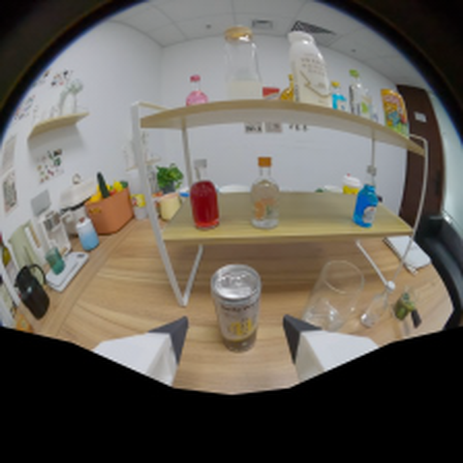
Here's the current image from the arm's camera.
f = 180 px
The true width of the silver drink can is 48 mm.
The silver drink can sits 174 mm from the camera.
